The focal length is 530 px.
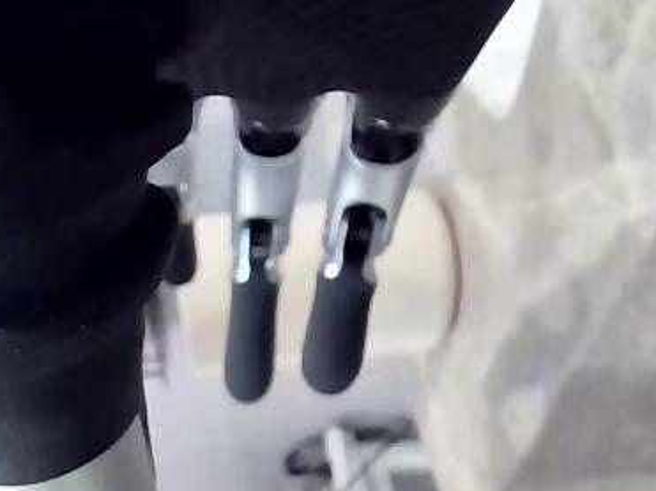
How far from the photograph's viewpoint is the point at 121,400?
7.2 cm

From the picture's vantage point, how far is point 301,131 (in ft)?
0.369

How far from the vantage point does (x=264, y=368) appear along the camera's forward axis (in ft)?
0.472

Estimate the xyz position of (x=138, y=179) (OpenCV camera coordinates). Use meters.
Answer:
(-0.020, -0.007, 0.056)

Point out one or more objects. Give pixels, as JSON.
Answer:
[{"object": "beige cup", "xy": [430, 265]}]

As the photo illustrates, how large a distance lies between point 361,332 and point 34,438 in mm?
90

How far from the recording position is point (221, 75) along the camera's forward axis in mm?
68

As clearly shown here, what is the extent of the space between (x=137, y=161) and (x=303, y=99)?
3.0 cm

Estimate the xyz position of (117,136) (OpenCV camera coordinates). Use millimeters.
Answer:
(-20, -10, 50)

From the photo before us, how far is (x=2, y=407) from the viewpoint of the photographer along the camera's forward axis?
60 mm

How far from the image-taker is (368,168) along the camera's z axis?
11.1cm

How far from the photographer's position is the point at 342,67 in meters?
0.072

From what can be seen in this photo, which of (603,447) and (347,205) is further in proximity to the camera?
(603,447)

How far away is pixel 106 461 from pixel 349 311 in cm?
7.3

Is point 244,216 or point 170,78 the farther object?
point 244,216

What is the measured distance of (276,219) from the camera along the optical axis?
0.421ft

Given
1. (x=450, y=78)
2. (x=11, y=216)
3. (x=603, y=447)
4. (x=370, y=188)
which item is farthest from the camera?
(x=603, y=447)
